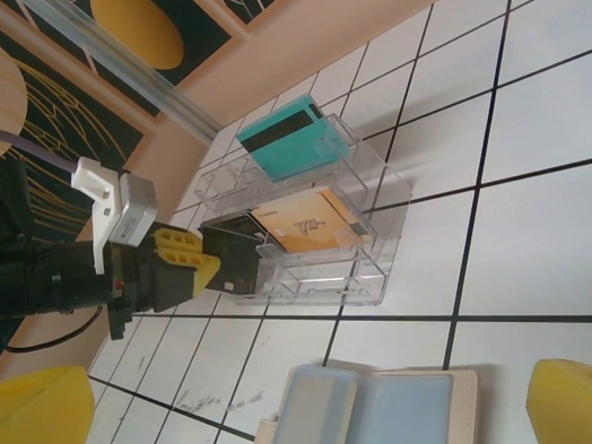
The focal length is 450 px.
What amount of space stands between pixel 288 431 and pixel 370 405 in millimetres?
64

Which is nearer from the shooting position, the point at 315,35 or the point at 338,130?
the point at 338,130

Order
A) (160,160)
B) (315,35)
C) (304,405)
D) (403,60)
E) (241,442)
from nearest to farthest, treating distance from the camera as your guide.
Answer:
(304,405), (241,442), (403,60), (315,35), (160,160)

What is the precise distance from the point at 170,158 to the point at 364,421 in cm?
71.8

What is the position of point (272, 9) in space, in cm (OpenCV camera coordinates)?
(-3.4, -30.8, 64.5)

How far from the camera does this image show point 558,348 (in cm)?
21.7

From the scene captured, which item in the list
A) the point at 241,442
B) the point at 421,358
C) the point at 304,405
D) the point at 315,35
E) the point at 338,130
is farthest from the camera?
the point at 315,35

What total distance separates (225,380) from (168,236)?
14.1 centimetres

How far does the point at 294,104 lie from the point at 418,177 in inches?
4.83

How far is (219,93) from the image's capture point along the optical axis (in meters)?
0.839

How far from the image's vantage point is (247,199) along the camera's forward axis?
406 mm

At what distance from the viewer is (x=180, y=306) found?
568 millimetres

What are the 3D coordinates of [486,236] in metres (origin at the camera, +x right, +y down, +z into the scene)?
(0.122, 0.009, 0.285)

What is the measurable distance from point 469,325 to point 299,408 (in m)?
0.125

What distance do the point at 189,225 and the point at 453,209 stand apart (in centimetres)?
49.3

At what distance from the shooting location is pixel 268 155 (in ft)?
1.212

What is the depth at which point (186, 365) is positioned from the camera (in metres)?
0.474

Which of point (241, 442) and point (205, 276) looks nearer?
point (241, 442)

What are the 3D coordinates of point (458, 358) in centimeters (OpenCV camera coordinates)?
(9.3, 7.8, 25.4)

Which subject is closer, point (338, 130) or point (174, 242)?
point (338, 130)

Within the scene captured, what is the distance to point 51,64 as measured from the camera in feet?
2.535

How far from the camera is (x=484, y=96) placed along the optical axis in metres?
0.363

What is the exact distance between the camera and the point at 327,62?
0.664m
